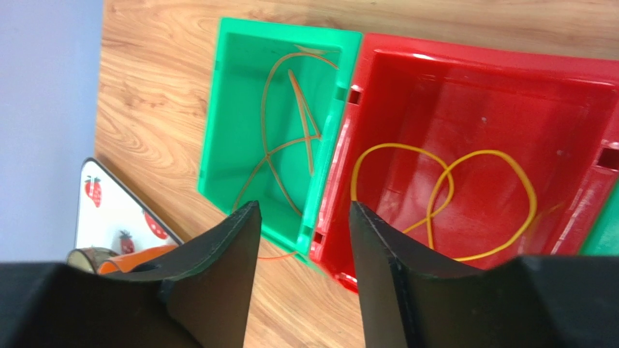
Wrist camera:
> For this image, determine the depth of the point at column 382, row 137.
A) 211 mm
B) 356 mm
A) 211 mm
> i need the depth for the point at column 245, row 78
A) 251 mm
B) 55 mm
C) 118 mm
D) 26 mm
A) 251 mm
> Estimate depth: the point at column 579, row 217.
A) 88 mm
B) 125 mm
B) 125 mm
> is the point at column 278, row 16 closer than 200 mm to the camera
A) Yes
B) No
B) No
